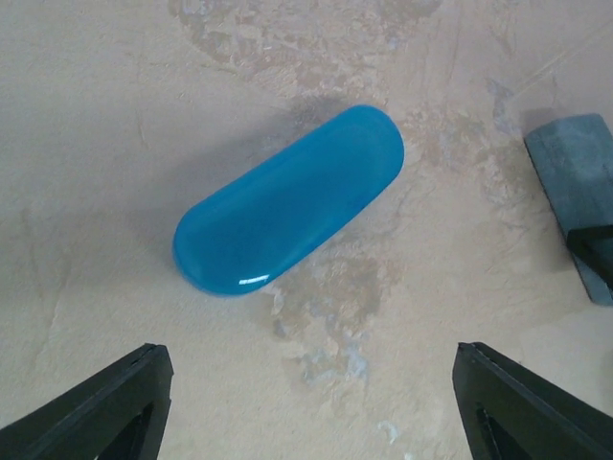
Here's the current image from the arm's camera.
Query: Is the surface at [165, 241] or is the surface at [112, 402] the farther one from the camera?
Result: the surface at [165, 241]
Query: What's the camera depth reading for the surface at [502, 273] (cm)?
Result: 28.6 centimeters
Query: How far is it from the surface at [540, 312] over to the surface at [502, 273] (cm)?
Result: 4.4 centimeters
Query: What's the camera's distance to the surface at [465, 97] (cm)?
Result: 32.6 centimeters
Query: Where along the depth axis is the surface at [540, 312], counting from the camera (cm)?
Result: 28.8 centimeters
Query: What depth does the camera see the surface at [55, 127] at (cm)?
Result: 20.8 centimeters
